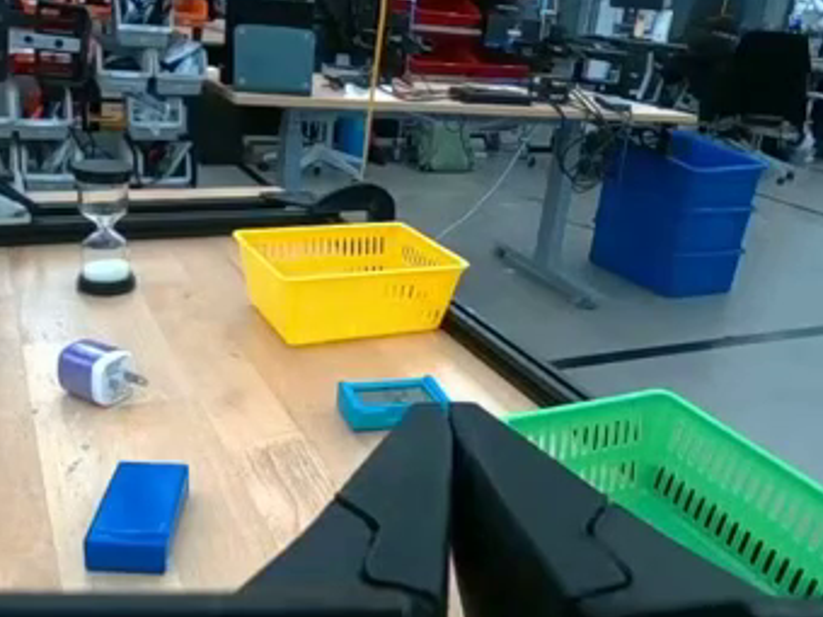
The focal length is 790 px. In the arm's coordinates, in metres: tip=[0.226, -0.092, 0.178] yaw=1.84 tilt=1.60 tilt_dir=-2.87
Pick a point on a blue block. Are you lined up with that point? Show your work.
Blue block: at (134, 523)
Going straight down, the gripper lands: below the picture
Error right in the picture ≈ -0.101 m
Error up in the picture ≈ 0.196 m
Picture right, in the arm's axes = (cos(yaw), sin(yaw)) = (cos(1.84), sin(1.84)) = (-0.266, 0.964)
Picture up, in the arm's axes = (-sin(yaw), cos(yaw)) = (-0.964, -0.266)
Move = error right × picture right + error up × picture up = -0.101 × (-0.266, 0.964) + 0.196 × (-0.964, -0.266) = (-0.162, -0.150) m
New position = tip + move = (0.226, -0.092) + (-0.162, -0.150) = (0.064, -0.242) m
Distance to move = √((-0.162)² + (-0.150)²) = 0.221 m
Lined up (within 0.02 m)? 0.221 ≥ 0.02, so no
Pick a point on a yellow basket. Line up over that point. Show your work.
Yellow basket: at (344, 281)
Going straight down, the gripper lands: below the picture
Error right in the picture ≈ -0.017 m
Error up in the picture ≈ 0.427 m
Picture right, in the arm's axes = (cos(yaw), sin(yaw)) = (cos(1.84), sin(1.84)) = (-0.266, 0.964)
Picture up, in the arm's axes = (-sin(yaw), cos(yaw)) = (-0.964, -0.266)
Move = error right × picture right + error up × picture up = -0.017 × (-0.266, 0.964) + 0.427 × (-0.964, -0.266) = (-0.407, -0.130) m
New position = tip + move = (0.226, -0.092) + (-0.407, -0.130) = (-0.181, -0.222) m
Distance to move = √((-0.407)² + (-0.130)²) = 0.427 m
Lined up to begin with (within 0.02 m)? 0.427 ≥ 0.02, so no
